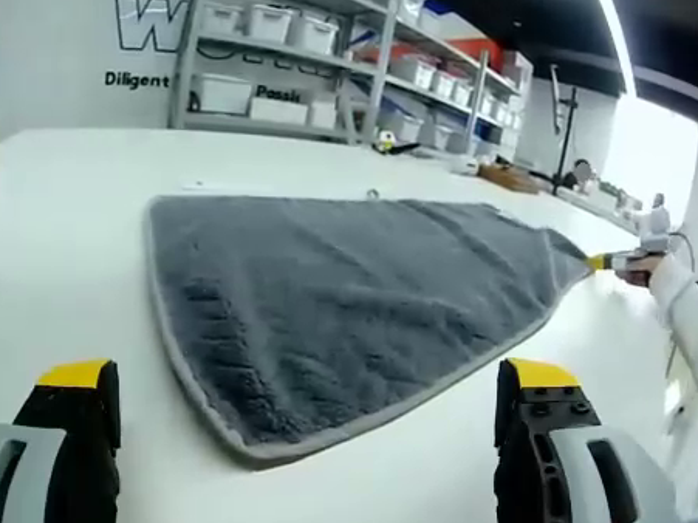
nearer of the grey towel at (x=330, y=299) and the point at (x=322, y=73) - The grey towel at (x=330, y=299).
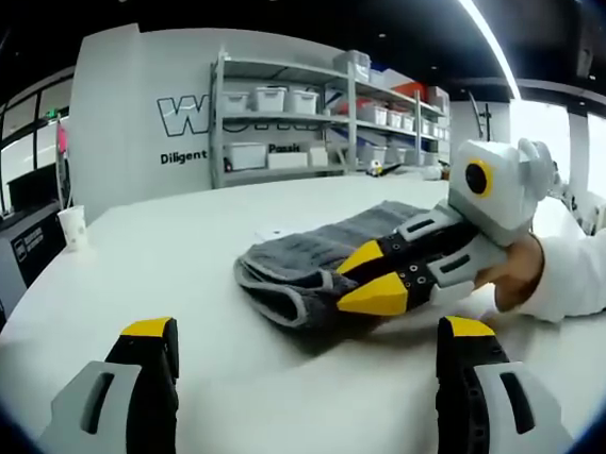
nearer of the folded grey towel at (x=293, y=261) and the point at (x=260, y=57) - The folded grey towel at (x=293, y=261).
